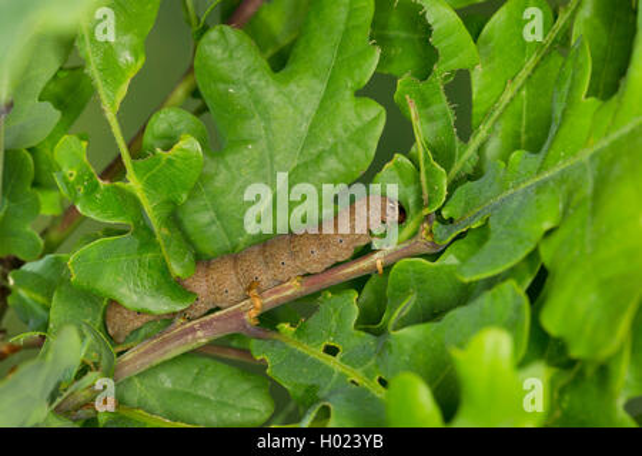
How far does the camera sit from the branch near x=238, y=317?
approximately 126 millimetres
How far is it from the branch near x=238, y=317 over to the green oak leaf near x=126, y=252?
approximately 16 millimetres
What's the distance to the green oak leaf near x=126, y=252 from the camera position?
approximately 122 millimetres
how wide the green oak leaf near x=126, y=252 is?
approximately 24 millimetres
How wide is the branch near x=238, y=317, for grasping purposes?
approximately 5 millimetres
